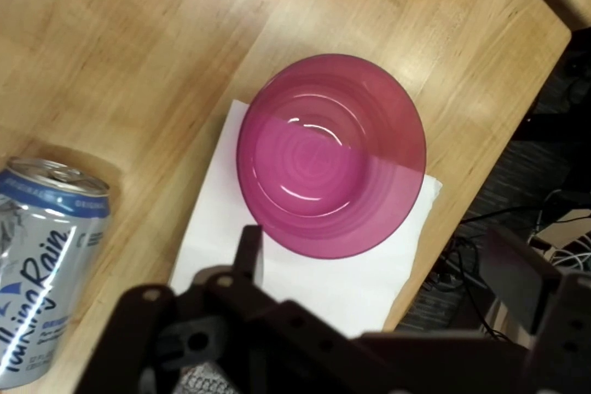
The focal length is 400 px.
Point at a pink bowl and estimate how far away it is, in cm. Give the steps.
Pixel: (332, 145)
Edge pixels: (331, 54), (331, 258)
Apparent size = 258 - 54 = 204 px
Physical size ~ 13.3 cm
Distance = focal length * physical size / apparent size = 400 * 13.3 / 204 = 26.1 cm
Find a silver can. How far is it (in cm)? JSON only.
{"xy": [40, 220], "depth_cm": 20.3}
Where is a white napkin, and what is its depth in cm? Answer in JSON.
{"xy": [347, 289], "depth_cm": 29.7}
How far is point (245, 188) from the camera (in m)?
0.249
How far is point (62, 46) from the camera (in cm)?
24.7
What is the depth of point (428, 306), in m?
1.523
